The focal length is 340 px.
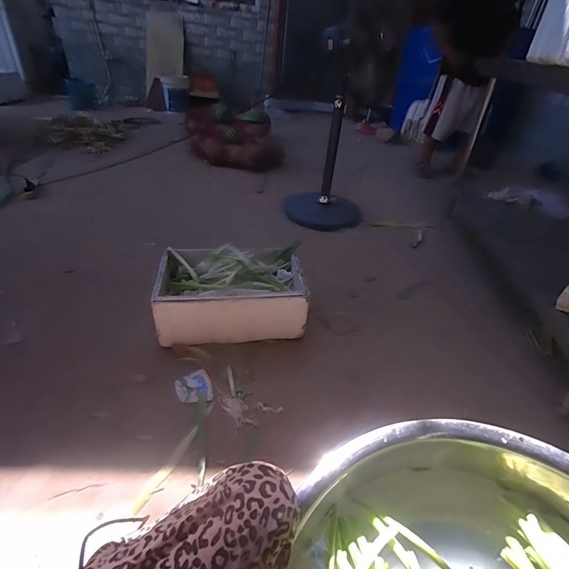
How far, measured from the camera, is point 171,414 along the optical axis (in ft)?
2.86

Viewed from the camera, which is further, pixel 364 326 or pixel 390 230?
pixel 390 230

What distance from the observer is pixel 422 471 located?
25.99 inches

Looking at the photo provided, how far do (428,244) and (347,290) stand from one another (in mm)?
716

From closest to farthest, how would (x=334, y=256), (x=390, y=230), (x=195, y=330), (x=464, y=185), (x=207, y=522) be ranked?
(x=207, y=522) → (x=195, y=330) → (x=334, y=256) → (x=390, y=230) → (x=464, y=185)

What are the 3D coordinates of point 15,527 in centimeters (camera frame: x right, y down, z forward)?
(-51.6, 46.7, 65.9)

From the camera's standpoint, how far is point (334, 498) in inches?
23.41

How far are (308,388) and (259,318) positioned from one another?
258 millimetres

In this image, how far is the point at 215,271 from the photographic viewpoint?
3.662 ft

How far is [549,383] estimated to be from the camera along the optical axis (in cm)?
104.4

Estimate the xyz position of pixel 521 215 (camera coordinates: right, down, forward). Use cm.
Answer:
(110.3, -32.1, 153.7)

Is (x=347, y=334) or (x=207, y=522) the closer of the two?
(x=207, y=522)

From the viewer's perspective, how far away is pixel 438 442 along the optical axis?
0.65 metres

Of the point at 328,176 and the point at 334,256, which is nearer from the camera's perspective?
the point at 334,256

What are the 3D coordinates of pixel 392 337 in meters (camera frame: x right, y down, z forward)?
(0.387, 0.189, 1.197)

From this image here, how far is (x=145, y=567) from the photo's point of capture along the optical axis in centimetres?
35.6

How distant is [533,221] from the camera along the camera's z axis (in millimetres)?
1511

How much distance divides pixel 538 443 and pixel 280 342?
687 millimetres

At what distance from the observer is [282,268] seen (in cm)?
121.9

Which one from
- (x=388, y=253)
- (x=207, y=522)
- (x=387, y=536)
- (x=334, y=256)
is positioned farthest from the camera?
(x=388, y=253)

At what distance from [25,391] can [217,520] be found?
0.85 meters

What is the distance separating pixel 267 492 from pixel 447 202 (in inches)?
90.39

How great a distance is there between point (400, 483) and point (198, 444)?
0.45 meters
